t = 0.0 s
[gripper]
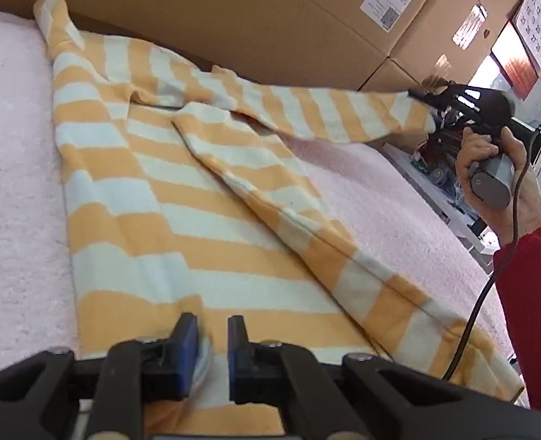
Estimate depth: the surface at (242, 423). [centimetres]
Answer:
13.8 cm.
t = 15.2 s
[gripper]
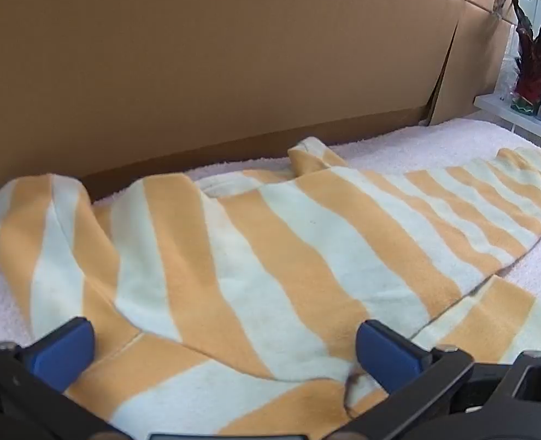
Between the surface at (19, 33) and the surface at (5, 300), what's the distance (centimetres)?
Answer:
12.7 cm.
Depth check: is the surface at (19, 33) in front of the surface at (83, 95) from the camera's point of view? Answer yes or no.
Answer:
Yes.
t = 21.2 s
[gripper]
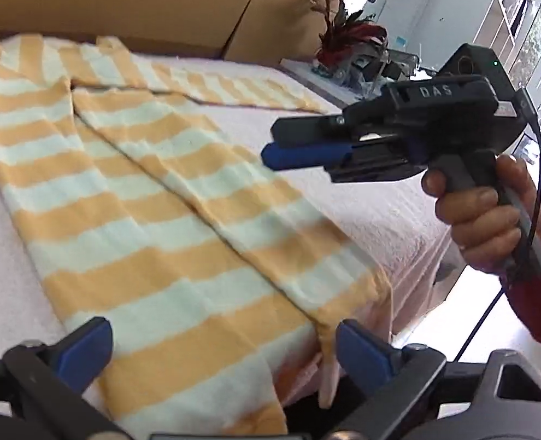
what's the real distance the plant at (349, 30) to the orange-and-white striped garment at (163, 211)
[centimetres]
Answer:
63.9 cm.
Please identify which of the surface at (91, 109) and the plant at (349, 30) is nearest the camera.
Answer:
The surface at (91, 109).
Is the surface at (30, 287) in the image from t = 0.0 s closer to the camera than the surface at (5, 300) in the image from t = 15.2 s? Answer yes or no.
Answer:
Yes.
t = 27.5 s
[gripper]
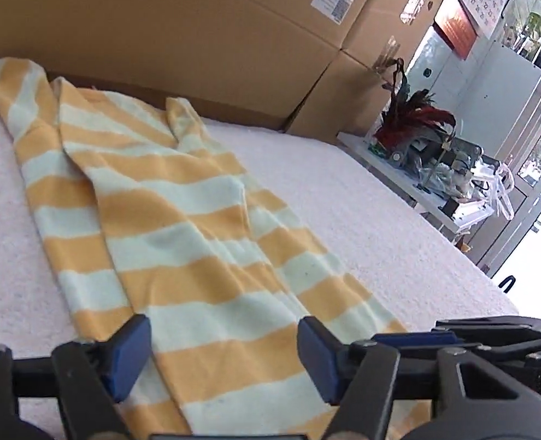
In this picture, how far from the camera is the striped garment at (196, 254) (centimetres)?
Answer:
22.3 cm.
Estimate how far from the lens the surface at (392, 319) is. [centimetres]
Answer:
27.7 cm.
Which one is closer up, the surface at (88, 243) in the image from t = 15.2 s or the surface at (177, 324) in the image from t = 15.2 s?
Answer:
The surface at (177, 324) in the image from t = 15.2 s.
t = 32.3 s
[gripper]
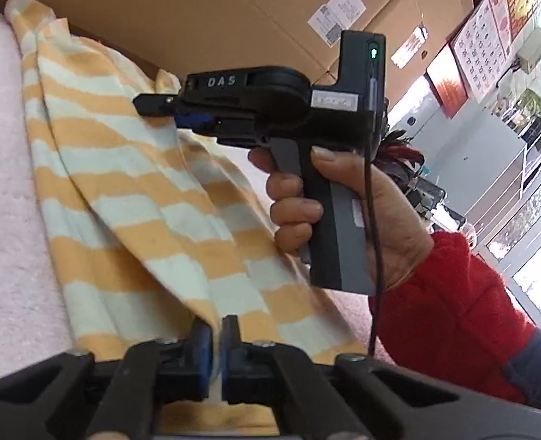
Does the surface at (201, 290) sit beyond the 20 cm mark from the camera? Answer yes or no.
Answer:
No.
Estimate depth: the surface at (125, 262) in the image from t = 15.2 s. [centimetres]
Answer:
17.4 cm.
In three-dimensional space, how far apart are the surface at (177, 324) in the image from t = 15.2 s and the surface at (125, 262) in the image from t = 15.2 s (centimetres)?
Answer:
4.4 cm.
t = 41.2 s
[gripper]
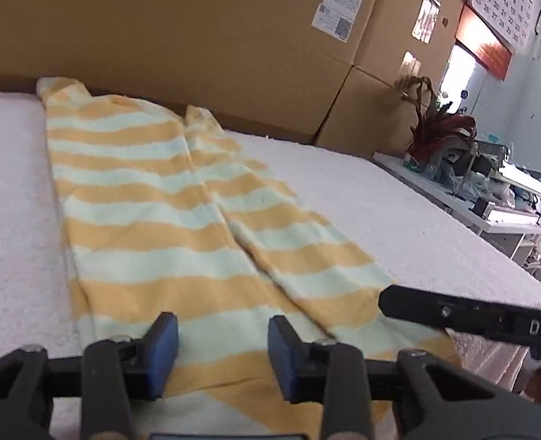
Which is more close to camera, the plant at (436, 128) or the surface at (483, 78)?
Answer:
The plant at (436, 128).
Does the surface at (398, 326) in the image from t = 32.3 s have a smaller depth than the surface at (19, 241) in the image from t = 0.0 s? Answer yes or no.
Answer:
No.
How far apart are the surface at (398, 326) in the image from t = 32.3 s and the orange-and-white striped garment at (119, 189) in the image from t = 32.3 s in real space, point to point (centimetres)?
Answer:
21.6 cm.
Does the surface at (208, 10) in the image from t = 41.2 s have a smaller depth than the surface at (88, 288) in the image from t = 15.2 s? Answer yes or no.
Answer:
No.
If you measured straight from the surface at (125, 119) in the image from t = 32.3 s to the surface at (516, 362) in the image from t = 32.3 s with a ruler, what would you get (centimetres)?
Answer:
33.8 cm.
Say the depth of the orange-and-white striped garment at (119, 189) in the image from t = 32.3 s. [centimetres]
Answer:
20.8 cm.
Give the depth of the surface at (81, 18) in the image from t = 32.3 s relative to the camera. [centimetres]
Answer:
37.2 cm.
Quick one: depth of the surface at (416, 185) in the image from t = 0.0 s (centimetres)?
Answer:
76.6 cm.
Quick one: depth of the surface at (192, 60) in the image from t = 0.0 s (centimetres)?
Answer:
48.0 cm.
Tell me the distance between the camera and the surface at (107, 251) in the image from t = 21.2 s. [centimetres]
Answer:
19.7 cm.
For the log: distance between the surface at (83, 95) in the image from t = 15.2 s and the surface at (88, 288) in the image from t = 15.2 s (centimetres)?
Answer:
10.5 cm.
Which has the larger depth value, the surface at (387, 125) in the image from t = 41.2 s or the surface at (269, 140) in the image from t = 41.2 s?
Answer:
The surface at (387, 125) in the image from t = 41.2 s.
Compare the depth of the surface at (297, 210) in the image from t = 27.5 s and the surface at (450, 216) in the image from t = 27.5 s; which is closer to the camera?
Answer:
The surface at (297, 210) in the image from t = 27.5 s.
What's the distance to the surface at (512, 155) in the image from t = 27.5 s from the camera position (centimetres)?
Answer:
152.0 cm.
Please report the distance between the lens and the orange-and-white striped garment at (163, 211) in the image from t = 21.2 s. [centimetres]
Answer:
24.6 cm.
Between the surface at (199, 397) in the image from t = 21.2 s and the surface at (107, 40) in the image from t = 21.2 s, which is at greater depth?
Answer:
The surface at (107, 40) in the image from t = 21.2 s.
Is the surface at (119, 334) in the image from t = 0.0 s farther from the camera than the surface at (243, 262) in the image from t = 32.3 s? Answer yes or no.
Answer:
No.
